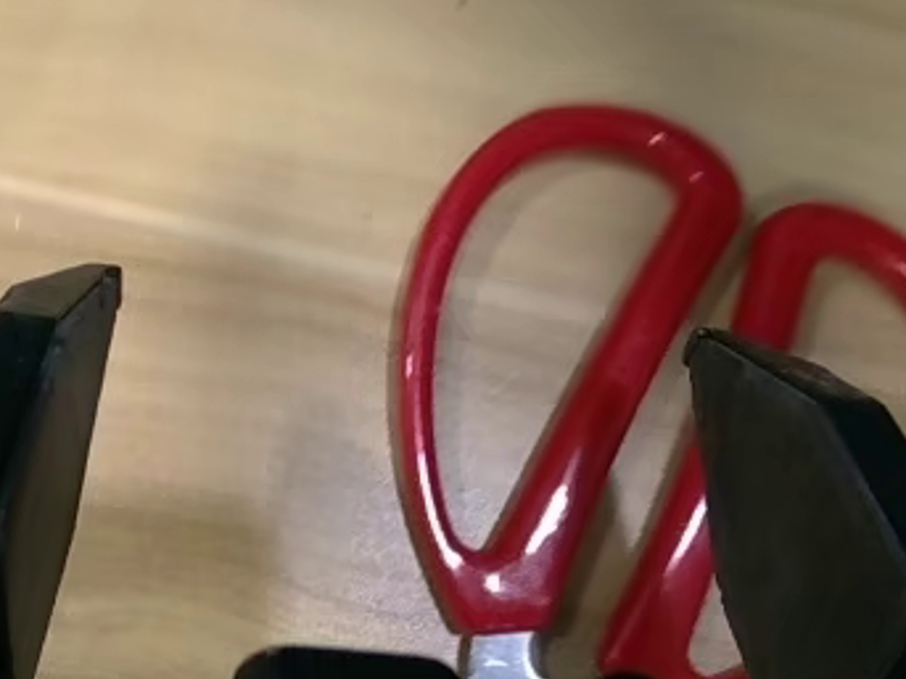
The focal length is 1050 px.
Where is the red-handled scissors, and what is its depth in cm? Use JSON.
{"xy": [500, 593], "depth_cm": 14.2}
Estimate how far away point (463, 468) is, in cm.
15.2
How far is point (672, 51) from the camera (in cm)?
17.4
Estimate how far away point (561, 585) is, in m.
0.14
